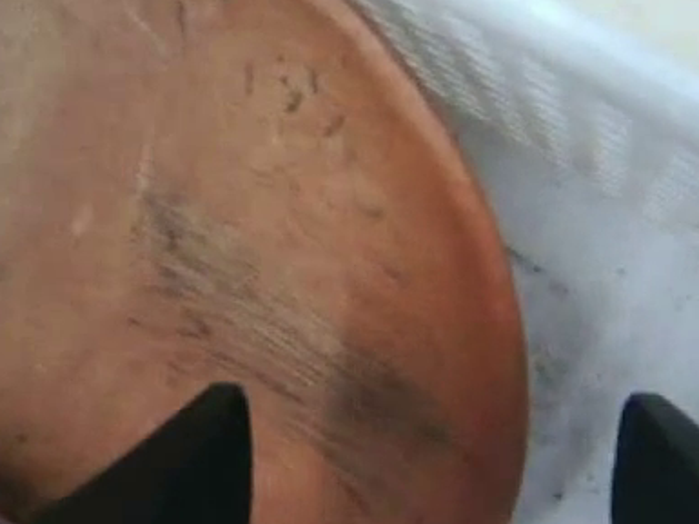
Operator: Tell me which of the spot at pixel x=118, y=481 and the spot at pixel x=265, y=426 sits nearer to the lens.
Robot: The spot at pixel x=118, y=481
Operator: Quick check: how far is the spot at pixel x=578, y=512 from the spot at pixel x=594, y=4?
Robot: Approximately 97 mm
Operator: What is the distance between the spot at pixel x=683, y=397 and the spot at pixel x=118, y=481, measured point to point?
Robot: Approximately 111 mm
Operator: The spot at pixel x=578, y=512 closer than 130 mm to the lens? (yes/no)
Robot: No
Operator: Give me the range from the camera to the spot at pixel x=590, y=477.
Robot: Approximately 168 mm
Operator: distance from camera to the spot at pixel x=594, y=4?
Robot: Approximately 168 mm
